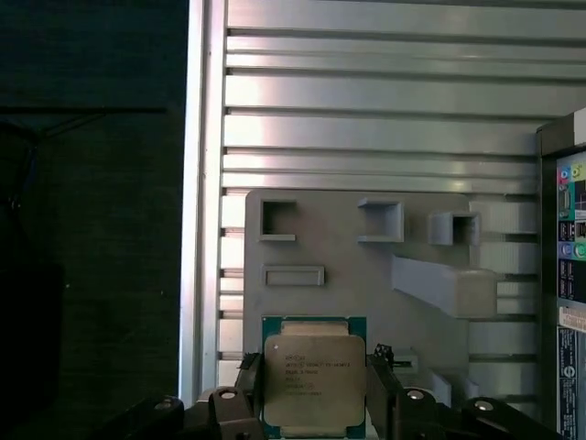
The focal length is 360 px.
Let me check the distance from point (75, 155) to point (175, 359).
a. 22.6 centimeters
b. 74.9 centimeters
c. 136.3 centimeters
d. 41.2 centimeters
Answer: b
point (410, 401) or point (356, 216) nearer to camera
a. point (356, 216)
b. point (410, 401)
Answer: b
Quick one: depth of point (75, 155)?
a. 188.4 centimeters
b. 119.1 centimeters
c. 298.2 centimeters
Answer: b
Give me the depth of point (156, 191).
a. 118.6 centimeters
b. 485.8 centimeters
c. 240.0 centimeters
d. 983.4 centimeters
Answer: a
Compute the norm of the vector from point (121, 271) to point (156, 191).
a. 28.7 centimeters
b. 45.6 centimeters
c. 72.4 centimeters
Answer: a
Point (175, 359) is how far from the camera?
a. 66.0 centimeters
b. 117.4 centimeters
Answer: b
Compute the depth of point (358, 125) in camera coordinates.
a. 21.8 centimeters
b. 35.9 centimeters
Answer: b
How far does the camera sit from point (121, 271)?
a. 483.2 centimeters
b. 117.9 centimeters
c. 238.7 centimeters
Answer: b
